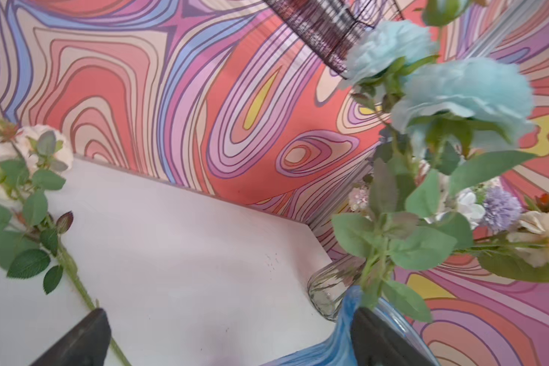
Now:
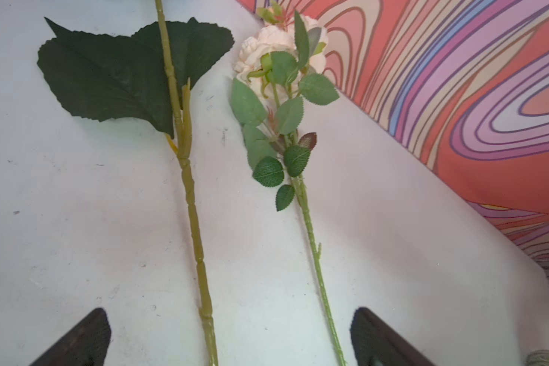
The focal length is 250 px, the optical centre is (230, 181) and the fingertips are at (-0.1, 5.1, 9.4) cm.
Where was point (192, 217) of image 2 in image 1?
out of view
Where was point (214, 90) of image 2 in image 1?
out of view
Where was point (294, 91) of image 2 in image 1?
[32, 186]
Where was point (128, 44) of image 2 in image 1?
out of view
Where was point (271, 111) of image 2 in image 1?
[17, 210]
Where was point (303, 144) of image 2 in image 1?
[60, 225]
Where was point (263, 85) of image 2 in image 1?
[8, 190]
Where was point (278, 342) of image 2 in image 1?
out of view
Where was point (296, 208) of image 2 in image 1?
[68, 282]
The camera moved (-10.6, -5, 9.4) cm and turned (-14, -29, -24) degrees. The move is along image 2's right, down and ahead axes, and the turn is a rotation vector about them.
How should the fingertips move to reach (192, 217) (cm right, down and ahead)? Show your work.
Match in image 1: out of view, so can't triangulate
Estimated depth ≈ 20.9 cm
Right of the camera ≈ -3.2 cm
Down from the camera ≈ 2.8 cm
From the fingertips = (right, down, depth) - fingertips = (-3.2, 2.8, 20.9) - (-0.1, 5.1, 9.4) = (-3.1, -2.3, 11.5) cm
Between the fingers? no
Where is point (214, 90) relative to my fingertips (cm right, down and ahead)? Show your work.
Match in image 1: out of view, so can't triangulate
Estimated depth ≈ 27.8 cm
Right of the camera ≈ -1.8 cm
Down from the camera ≈ -9.5 cm
From the fingertips = (right, down, depth) - fingertips = (-1.8, -9.5, 27.8) - (-0.1, 5.1, 9.4) = (-1.7, -14.6, 18.4) cm
Between the fingers? no
